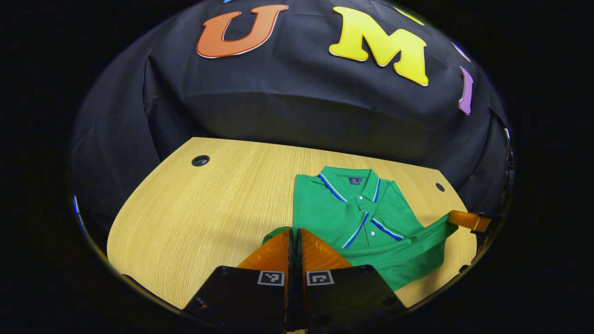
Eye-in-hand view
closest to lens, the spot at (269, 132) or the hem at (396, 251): The hem at (396, 251)
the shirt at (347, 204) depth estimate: 0.278 m
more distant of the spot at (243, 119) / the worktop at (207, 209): The spot at (243, 119)
